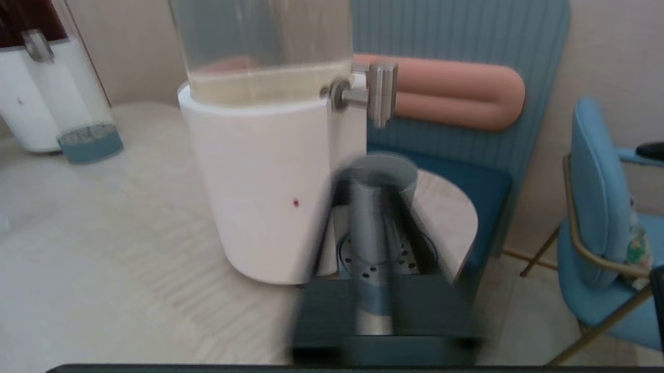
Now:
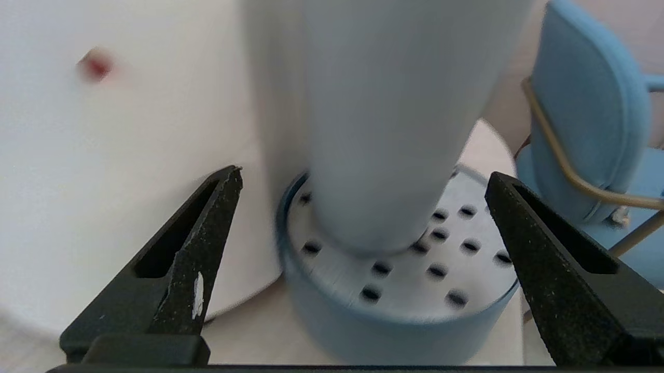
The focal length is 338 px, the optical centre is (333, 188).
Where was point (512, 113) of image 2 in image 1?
[560, 181]
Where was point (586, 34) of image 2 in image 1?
[584, 137]
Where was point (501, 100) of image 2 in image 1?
[548, 169]
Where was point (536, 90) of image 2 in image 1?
[569, 167]
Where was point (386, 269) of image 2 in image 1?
[377, 273]
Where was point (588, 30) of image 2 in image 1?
[586, 134]
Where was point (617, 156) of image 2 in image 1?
[604, 232]
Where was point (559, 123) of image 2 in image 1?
[576, 199]
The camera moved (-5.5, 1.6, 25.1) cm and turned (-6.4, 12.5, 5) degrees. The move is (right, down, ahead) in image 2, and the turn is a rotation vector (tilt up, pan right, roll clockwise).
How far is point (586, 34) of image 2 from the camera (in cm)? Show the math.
Same point in image 1: (584, 137)
Lens distortion: small
Without the rotation = (584, 137) rotated by (6.4, -12.5, -5) degrees = (483, 89)
Shift in x = 483 - 586 = -103 px
Pixels from centre = 483 - 333 = 150 px
Depth = (focal length · move right - pixels from centre · move ahead) / shift = (338 · (-5.5) - 150 · 25.1) / (-103) = (-1859 - 3765) / (-103) = -5624 / (-103) = 54.6 cm
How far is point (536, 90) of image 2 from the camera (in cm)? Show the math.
Same point in image 1: (569, 167)
Lens distortion: small
Without the rotation = (569, 167) rotated by (6.4, -12.5, -5) degrees = (471, 118)
Shift in x = 471 - 536 = -65 px
Pixels from centre = 471 - 333 = 138 px
Depth = (focal length · move right - pixels from centre · move ahead) / shift = (338 · (-5.5) - 138 · 25.1) / (-65) = (-1859 - 3463.8) / (-65) = -5322.8 / (-65) = 81.9 cm
